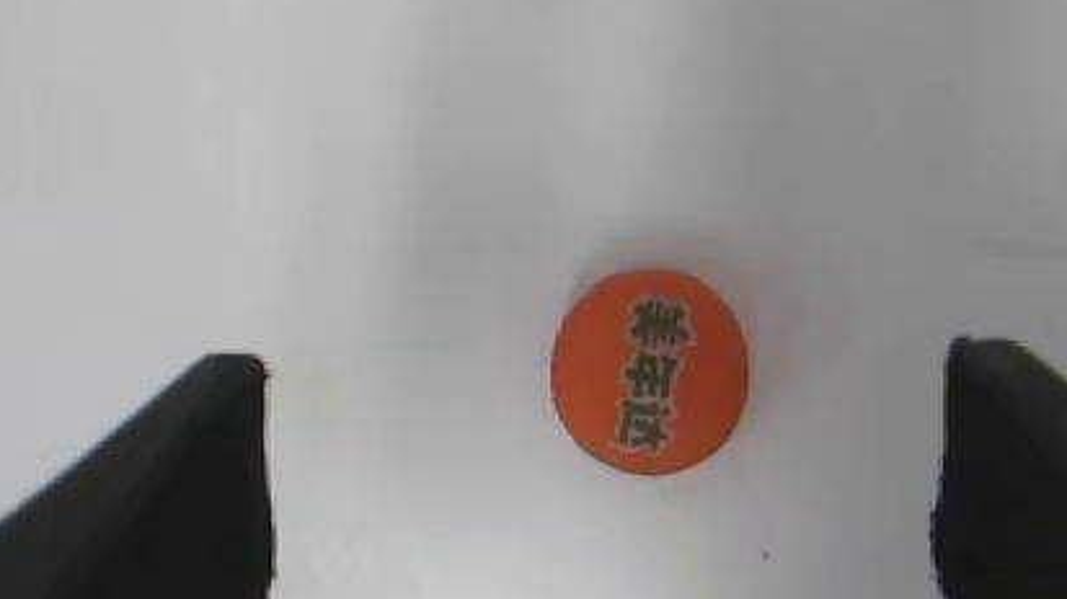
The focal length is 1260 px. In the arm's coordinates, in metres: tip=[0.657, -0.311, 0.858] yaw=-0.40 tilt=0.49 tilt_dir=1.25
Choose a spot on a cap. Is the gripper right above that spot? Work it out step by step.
Cap: pixel (654, 367)
Going straight down, the gripper lands at: (617, 398)
Error right in the picture ~ 0.006 m
Error up in the picture ~ 0.005 m
Picture right, in the arm's axes = (cos(yaw), sin(yaw)) = (cos(-0.40), sin(-0.40)) = (0.921, -0.389)
Picture up, in the arm's axes = (-sin(yaw), cos(yaw)) = (0.389, 0.921)
Move = error right * picture right + error up * picture up = 0.006 * (0.921, -0.389) + 0.005 * (0.389, 0.921) = (0.007, 0.002) m
Target = tip + move = (0.657, -0.311) + (0.007, 0.002) = (0.664, -0.309) m
Length of the move = sqrt(0.007**2 + 0.002**2) = 0.007 m
Lined up (within 0.02 m)? 0.007 < 0.02, so yes
